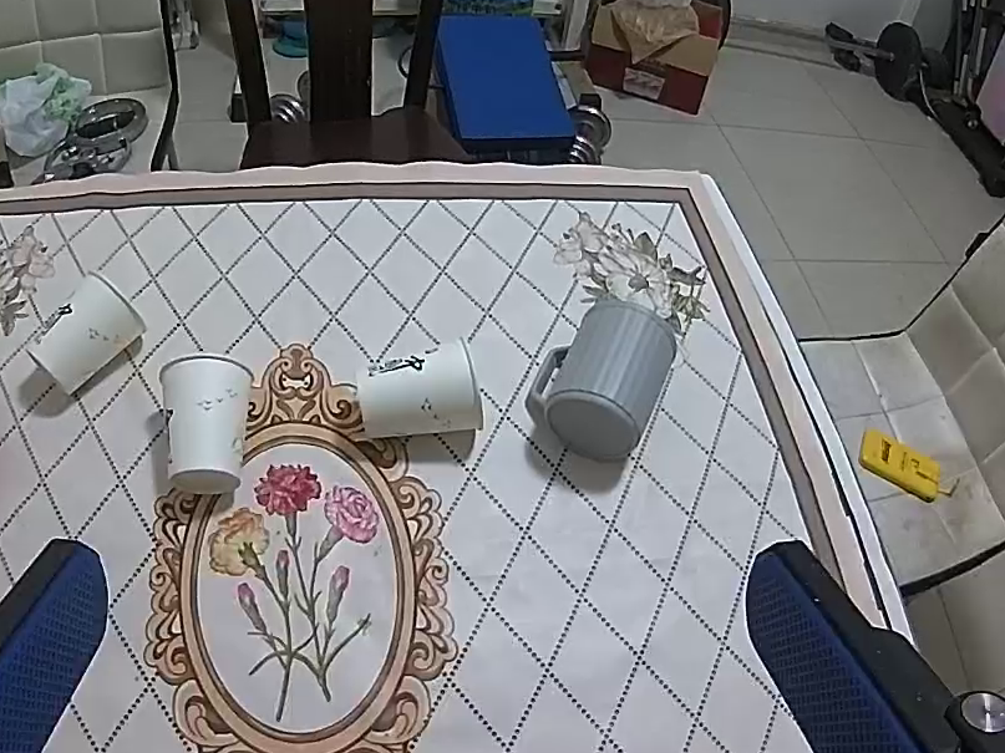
Not the length, the width: how wide is the grey ribbed mug at x=608, y=381 (meters)? Just the number.
0.081
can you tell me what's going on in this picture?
some paper cups and a grey mug are lying on a table with a floral, diamond-patterned cover, with blue gripper fingers at the edges and chairs and a tiled floor around it.
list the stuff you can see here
paper cups, grey mug, floral tablecloth, chairs, cardboard box, yellow object, weights, blue gripper fingers
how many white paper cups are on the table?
there are three white paper cups.
Measure longest side of the grey ribbed mug at x=608, y=381. I need it in meters. Just the number.
0.130
Need depth of the grey ribbed mug at x=608, y=381 from the camera. I need it in meters. Just the number.
0.553
